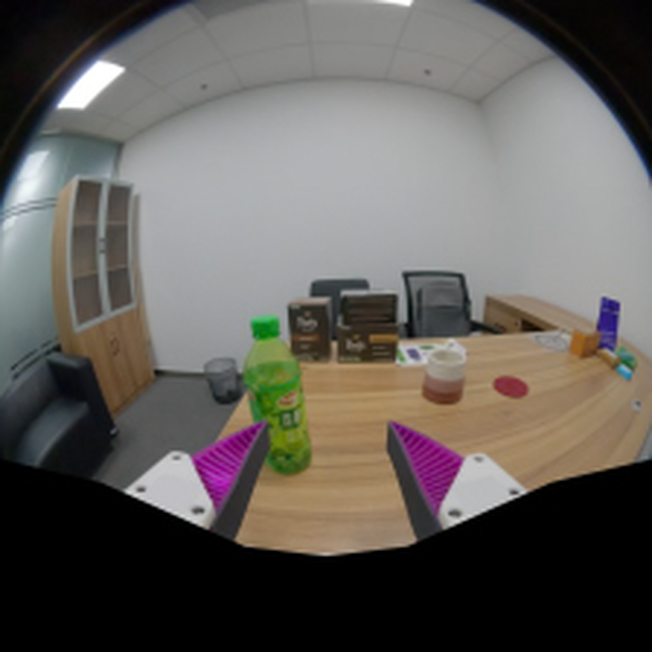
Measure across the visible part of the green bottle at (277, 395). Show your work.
Actual span ≈ 5.4 cm
Opposite edges: (250, 399), (302, 392)
Span in the image = √((302 - 250)² + (399 - 392)²) = 52 px
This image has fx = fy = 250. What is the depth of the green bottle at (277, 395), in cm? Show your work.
Distance from the camera = focal length × actual span / span in the image = 250 × 5.4 / 52 = 26.0 cm
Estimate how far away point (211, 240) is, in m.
1.757
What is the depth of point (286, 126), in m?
1.461
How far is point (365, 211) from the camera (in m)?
1.632
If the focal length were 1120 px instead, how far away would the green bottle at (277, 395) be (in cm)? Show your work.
Distance from the camera = focal length × actual span / span in the image = 1120 × 5.4 / 52 = 116.3 cm
